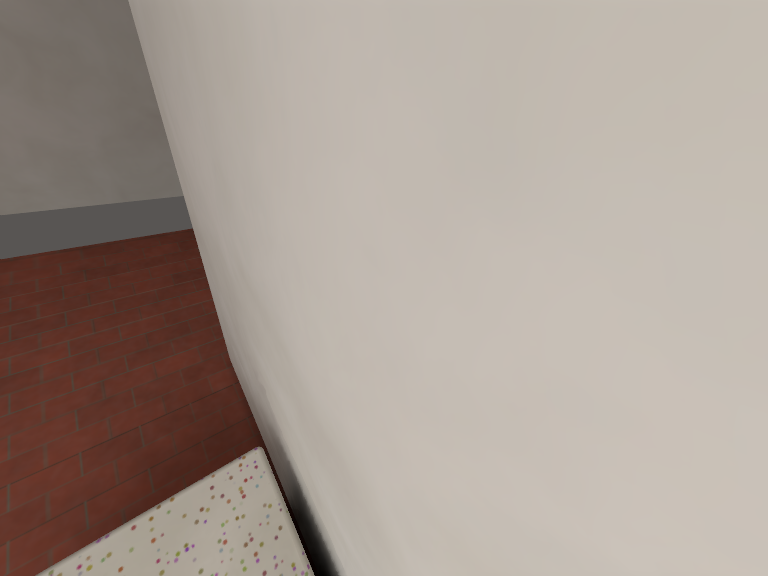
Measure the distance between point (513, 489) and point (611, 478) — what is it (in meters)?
0.048

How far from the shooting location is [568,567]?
0.114 meters

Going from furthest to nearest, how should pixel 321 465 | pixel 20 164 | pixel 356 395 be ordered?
pixel 20 164, pixel 321 465, pixel 356 395

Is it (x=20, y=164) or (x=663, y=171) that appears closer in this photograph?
(x=663, y=171)

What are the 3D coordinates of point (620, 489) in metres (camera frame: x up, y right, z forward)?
(-0.062, 0.072, 0.088)

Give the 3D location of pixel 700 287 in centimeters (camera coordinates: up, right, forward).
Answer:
(0.0, 6.7, 6.1)

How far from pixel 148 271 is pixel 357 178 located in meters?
2.500

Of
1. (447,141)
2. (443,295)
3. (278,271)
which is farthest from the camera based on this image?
(278,271)

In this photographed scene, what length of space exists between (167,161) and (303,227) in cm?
293.3

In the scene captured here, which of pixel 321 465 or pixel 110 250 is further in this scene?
pixel 110 250

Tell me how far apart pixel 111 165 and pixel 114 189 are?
0.665ft

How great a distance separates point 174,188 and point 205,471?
233.5cm

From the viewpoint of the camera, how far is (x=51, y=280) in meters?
1.816

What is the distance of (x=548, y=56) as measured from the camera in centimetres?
7.0

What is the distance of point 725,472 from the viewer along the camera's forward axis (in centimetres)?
6.7

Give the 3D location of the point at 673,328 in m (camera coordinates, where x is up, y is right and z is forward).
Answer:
(-0.009, 0.067, 0.067)

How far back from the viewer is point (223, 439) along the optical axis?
1490 millimetres

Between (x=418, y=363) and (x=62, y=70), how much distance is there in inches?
112.97

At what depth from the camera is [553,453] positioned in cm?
10.4

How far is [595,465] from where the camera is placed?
0.303 ft

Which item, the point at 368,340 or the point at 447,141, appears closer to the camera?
the point at 447,141

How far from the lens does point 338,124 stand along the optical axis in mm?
147

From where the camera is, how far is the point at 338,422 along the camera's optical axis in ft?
1.014
